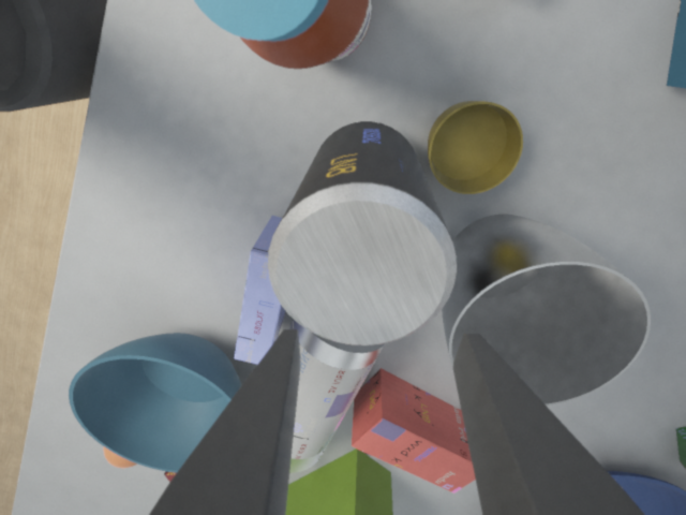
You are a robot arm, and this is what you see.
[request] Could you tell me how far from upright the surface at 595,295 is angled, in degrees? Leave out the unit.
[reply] 8
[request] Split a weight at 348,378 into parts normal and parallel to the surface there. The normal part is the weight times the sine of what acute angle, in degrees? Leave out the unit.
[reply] 64
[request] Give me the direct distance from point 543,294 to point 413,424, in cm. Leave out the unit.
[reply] 13.6
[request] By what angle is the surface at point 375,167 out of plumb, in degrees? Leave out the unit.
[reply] 0
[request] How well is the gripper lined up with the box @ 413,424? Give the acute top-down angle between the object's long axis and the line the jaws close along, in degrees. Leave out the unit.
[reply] 31
